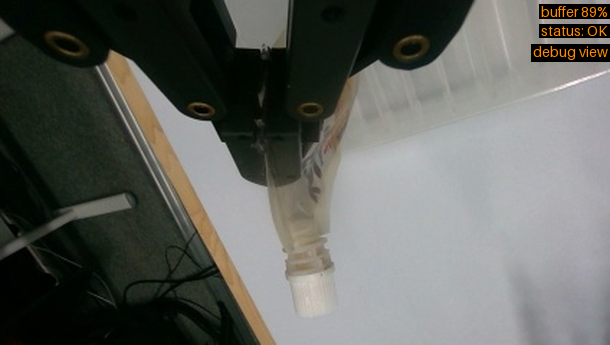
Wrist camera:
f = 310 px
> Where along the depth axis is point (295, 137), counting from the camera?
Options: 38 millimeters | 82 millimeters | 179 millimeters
82 millimeters
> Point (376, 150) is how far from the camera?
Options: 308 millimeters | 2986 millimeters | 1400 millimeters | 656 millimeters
308 millimeters
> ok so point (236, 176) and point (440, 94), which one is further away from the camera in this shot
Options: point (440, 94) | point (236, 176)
point (236, 176)
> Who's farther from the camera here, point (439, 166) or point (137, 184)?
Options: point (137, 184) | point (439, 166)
point (137, 184)
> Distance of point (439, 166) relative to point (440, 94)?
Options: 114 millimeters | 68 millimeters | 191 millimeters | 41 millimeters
68 millimeters
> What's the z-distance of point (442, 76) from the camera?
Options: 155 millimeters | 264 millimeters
264 millimeters
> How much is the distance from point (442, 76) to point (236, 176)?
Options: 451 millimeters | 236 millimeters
236 millimeters
